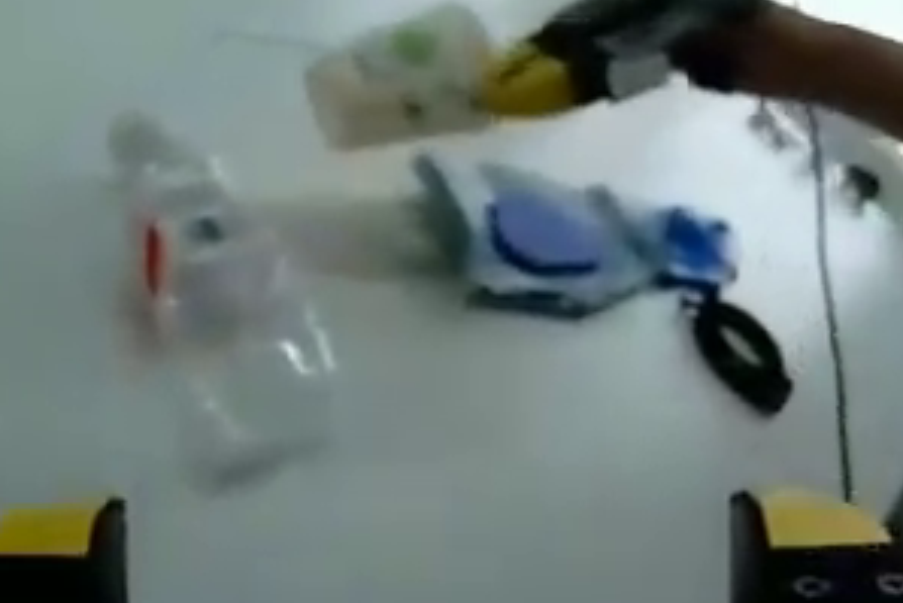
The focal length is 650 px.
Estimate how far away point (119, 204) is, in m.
0.304
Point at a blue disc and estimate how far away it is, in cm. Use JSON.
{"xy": [546, 240], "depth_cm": 44.4}
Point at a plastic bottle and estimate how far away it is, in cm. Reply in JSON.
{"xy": [243, 346], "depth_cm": 26.6}
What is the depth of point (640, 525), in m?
0.297
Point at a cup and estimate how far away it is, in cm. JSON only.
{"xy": [404, 83], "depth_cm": 30.0}
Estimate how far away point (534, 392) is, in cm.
34.1
